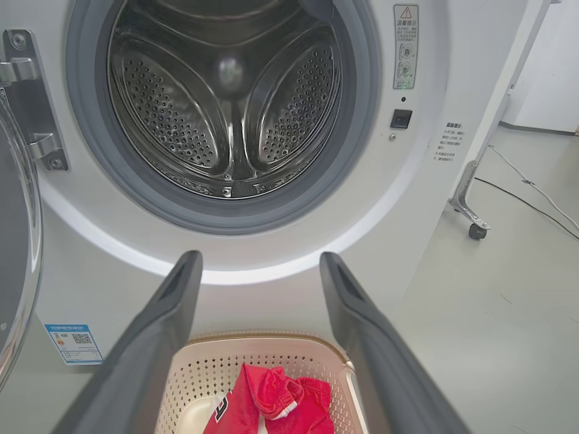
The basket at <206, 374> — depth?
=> Close to 44.7 centimetres.
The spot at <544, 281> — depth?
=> Close to 92.0 centimetres.
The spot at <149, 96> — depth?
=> Close to 64.1 centimetres.
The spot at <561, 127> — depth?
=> Close to 305.9 centimetres.
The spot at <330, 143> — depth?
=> Close to 38.0 centimetres.
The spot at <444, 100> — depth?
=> Close to 33.8 centimetres.
